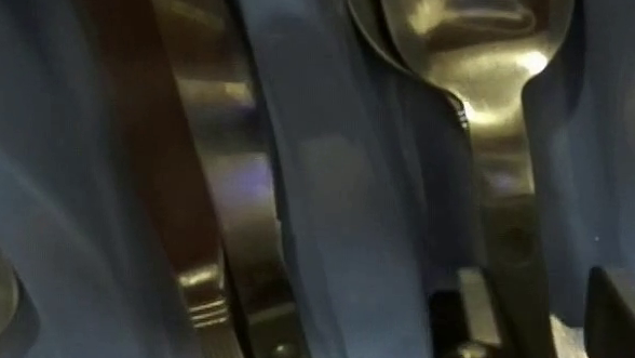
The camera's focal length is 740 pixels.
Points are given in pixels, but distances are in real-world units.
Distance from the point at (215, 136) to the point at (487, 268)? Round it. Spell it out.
Six centimetres.

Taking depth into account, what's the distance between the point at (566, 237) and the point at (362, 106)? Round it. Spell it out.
Five centimetres.

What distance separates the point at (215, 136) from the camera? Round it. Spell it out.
Sixteen centimetres.

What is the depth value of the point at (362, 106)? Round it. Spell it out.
Fifteen centimetres.

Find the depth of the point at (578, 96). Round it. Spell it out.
Fifteen centimetres.

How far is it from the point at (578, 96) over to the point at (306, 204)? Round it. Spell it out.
Six centimetres.

